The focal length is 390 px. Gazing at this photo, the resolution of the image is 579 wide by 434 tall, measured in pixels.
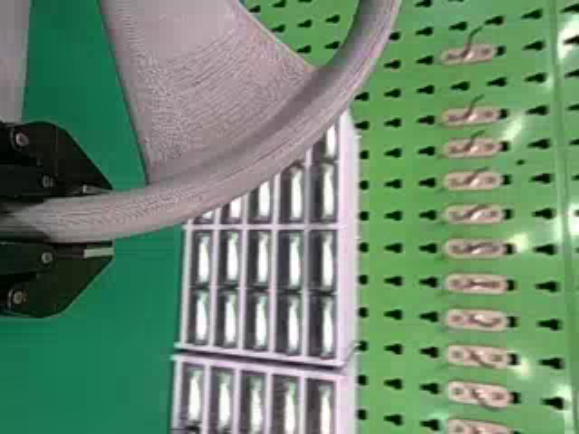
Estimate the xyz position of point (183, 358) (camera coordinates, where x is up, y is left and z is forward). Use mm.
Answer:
(-185, 138, 499)

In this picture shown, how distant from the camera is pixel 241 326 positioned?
48.9cm

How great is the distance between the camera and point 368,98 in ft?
2.14

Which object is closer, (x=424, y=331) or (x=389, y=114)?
(x=424, y=331)

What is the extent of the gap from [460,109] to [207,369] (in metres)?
0.52

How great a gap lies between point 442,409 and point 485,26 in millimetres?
565

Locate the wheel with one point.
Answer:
(183, 203)

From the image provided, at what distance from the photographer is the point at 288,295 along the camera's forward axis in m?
0.48

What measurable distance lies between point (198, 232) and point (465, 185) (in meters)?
0.39

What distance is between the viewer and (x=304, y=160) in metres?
0.49

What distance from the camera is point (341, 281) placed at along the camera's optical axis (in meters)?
0.48

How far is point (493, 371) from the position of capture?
0.54 meters

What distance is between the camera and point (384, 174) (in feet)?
2.02

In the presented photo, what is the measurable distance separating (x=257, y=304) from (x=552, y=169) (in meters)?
0.44

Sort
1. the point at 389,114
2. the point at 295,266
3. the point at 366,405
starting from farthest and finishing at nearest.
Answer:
1. the point at 389,114
2. the point at 366,405
3. the point at 295,266

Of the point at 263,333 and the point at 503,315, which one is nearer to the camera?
the point at 263,333

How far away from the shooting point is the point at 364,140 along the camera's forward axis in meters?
0.63

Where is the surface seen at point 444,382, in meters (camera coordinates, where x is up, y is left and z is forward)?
(-0.231, -0.215, 0.550)
